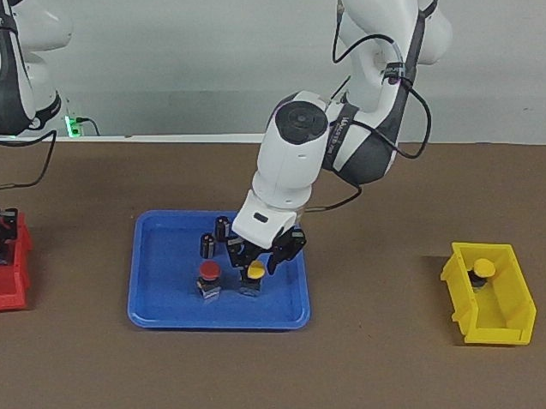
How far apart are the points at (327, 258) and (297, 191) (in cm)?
36.3
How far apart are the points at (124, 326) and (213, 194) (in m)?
0.364
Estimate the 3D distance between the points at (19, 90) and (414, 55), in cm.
57.7
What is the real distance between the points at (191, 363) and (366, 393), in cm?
30.4
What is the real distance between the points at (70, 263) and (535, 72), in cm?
179.4
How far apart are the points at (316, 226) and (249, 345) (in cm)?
31.4
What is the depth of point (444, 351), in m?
0.943
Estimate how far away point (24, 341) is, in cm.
94.5
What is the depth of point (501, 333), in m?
0.927
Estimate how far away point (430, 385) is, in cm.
90.4
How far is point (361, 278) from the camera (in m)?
1.034
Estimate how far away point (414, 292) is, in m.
1.013
